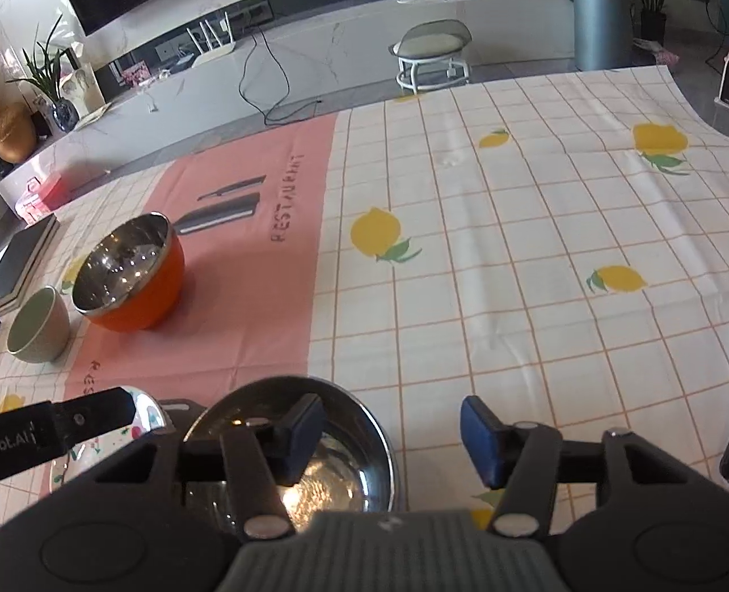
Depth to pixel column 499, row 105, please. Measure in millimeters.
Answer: 505 mm
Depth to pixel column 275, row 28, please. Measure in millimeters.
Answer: 1556 mm
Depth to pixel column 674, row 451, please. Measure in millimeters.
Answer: 205 mm
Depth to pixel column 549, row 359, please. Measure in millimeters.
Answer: 274 mm
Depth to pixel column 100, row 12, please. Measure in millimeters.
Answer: 1339 mm
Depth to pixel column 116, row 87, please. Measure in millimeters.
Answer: 1742 mm
